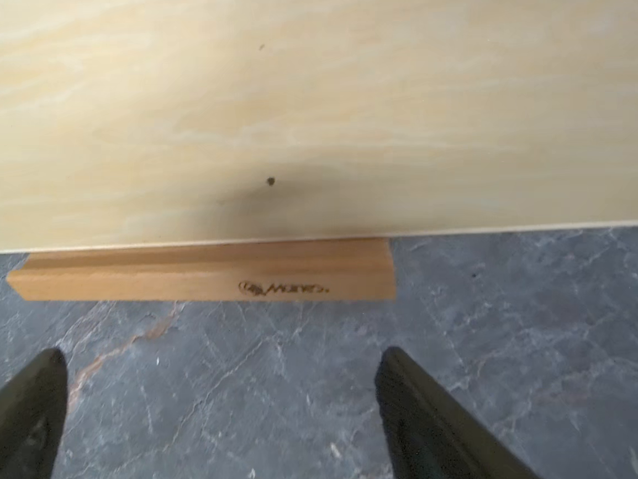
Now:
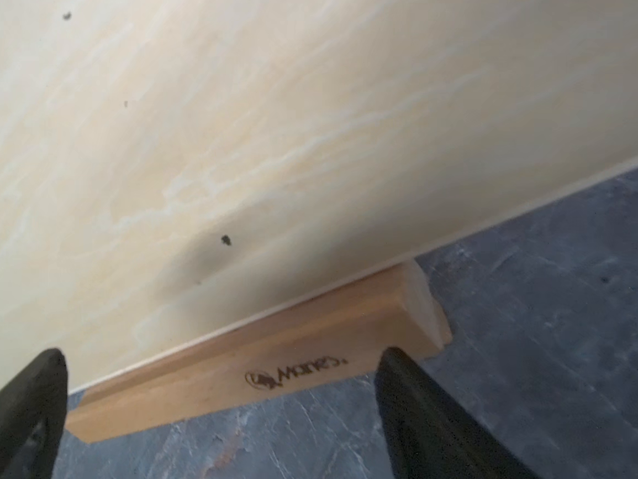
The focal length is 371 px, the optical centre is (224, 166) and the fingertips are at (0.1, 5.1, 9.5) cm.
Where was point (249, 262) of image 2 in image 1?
[277, 202]
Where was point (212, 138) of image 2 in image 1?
[318, 107]
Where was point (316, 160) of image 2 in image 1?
[383, 155]
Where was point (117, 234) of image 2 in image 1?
[171, 142]
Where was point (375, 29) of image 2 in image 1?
[486, 93]
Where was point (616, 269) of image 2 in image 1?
[482, 271]
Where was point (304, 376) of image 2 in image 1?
[289, 293]
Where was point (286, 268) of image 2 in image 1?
[304, 215]
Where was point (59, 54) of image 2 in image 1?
out of view
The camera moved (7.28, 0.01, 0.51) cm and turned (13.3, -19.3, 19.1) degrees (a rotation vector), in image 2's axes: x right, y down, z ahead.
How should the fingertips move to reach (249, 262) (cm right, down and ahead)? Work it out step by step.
Match in image 1: (277, 202)
Lens distortion: small
Corrected for the turn = (277, 202) rotated by (-13.3, 19.3, -19.1) degrees = (448, 255)
Shift in x = 448 - 249 = 199 px
Pixels from centre = 448 - 224 = 224 px
Depth = (focal length · move right - pixels from centre · move ahead) / shift = (371 · 7.28 - 224 · 0.51) / 199 = (2700.88 - 114.24) / 199 = 2586.64 / 199 = 13.0 cm
Right of the camera ≈ 0.9 cm
Down from the camera ≈ 3.1 cm
Offset = (right, down, depth) - fingertips = (0.9, 3.1, 13.0) - (0.1, 5.1, 9.5) = (0.8, -2.0, 3.5) cm
Would the fingertips close on that exact spot? no
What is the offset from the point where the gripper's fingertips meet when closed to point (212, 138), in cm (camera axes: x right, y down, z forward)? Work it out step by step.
Match in image 1: (318, 107)
Lens distortion: small
Corrected for the turn = (318, 107) rotated by (-13.3, 19.3, -19.1) degrees = (449, 137)
Shift in x = 449 - 212 = 237 px
Pixels from centre = 449 - 224 = 225 px
Depth = (focal length · move right - pixels from centre · move ahead) / shift = (371 · 7.28 - 225 · 0.51) / 237 = (2700.88 - 114.75) / 237 = 2586.13 / 237 = 10.9 cm
Right of the camera = (x - centre x) · depth / focal length = (212 - 224) · 10.9 / 371 = -0.4 cm
Down from the camera = (y - centre y) · depth / focal length = (138 - 166) · 10.9 / 371 = -0.8 cm
Offset = (right, down, depth) - fingertips = (-0.4, -0.8, 10.9) - (0.1, 5.1, 9.5) = (-0.5, -5.9, 1.4) cm
Would the fingertips close on that exact spot? no
